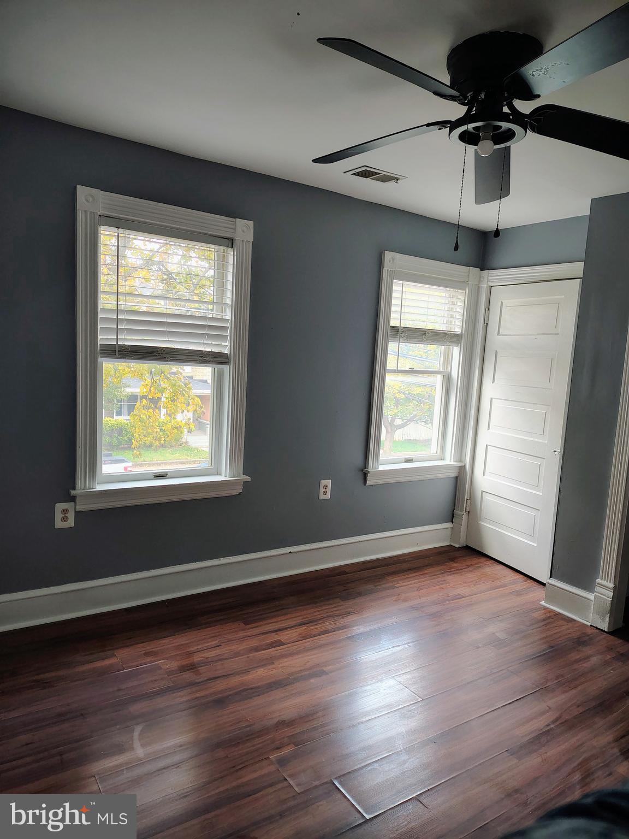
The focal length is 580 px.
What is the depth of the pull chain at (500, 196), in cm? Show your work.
Edges: (506, 148), (496, 239)
Actual size ≈ 32.5 cm
Size in the image = √((506 − 496)² + (239 − 148)²) = 92 px
Depth = focal length × actual size / size in the image = 580 × 32.5 / 92 = 204.9 cm
